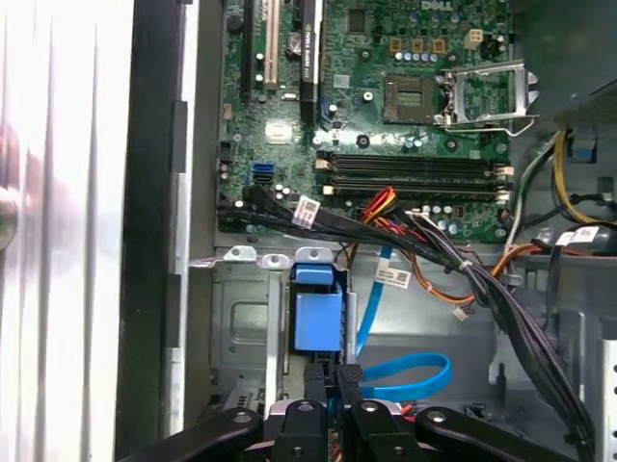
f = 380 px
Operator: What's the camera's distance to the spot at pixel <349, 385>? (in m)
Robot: 0.140 m
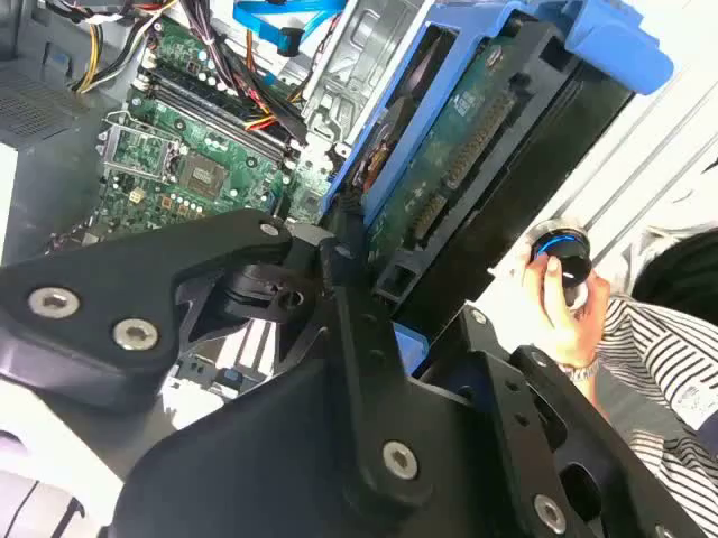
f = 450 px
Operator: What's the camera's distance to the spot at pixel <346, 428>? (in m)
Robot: 0.066 m
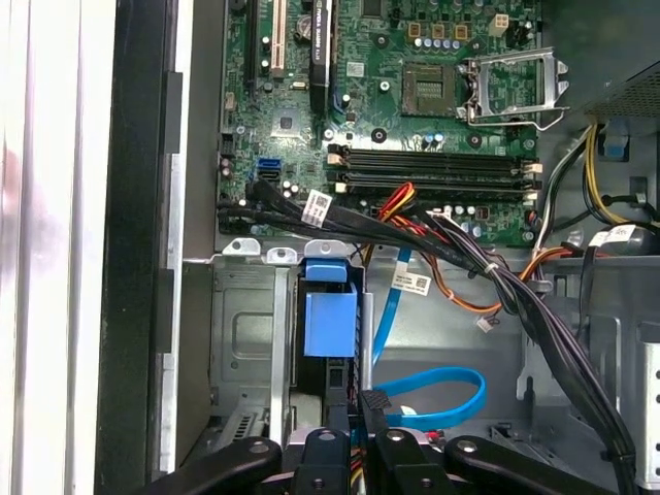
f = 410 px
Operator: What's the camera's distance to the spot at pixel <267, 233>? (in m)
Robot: 0.307 m
